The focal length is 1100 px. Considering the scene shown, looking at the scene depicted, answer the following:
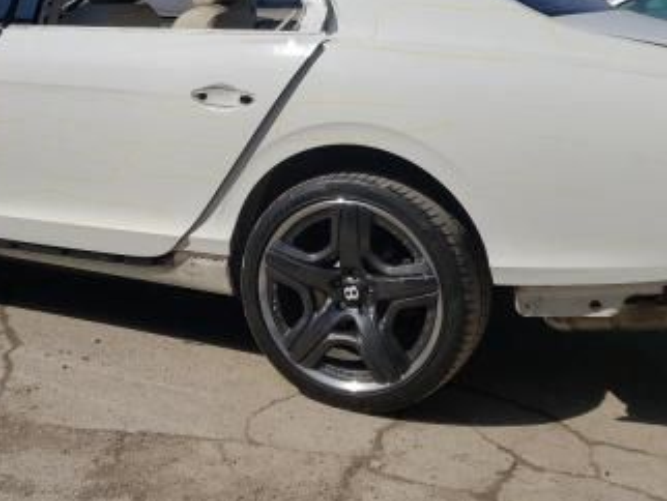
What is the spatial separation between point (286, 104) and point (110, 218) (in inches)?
31.4

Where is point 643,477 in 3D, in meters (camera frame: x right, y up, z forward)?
(0.91, -0.67, 3.35)

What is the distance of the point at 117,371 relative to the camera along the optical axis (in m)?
3.88

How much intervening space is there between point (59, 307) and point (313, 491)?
71.9 inches

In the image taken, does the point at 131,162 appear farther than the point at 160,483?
Yes

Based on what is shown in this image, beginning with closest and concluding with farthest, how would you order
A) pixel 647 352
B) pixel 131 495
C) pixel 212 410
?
pixel 131 495 < pixel 212 410 < pixel 647 352

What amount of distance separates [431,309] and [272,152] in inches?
28.1

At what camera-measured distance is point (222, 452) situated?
3.32 meters

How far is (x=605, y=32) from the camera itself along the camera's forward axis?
10.9 ft

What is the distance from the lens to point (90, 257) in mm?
3910

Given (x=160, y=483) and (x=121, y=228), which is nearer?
(x=160, y=483)

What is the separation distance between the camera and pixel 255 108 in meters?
3.51

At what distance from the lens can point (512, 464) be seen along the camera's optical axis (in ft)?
11.0

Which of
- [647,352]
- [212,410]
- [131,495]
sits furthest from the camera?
[647,352]

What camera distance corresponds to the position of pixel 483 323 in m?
3.42

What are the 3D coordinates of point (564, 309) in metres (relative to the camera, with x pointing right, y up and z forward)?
(0.69, -0.18, 3.36)

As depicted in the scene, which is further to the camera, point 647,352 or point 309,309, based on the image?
point 647,352

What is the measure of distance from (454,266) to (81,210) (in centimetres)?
137

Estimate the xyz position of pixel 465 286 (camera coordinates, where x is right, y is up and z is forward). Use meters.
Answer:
(0.39, -0.11, 3.36)

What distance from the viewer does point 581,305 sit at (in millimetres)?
3337

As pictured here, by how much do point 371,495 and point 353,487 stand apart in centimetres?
7

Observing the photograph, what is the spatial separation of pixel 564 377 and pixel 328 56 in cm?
151

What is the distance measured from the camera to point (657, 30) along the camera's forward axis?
11.7 feet
